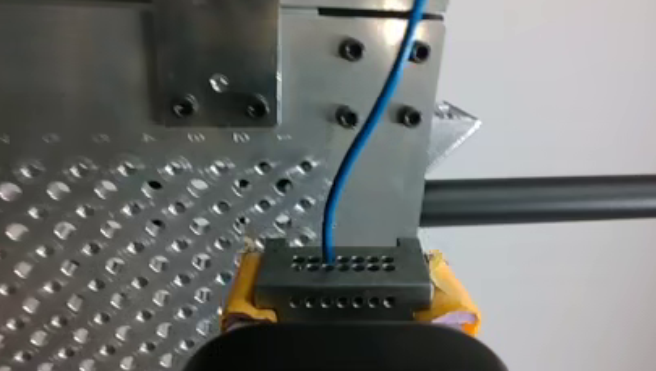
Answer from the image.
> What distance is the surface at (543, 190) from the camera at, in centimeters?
I'd say 30.2 centimeters.
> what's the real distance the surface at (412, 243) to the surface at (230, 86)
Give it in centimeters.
Roughly 12.0 centimeters in a straight line.
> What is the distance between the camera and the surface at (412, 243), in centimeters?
The surface at (412, 243) sits about 12.7 centimeters away.
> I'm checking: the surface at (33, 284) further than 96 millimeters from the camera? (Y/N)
Y
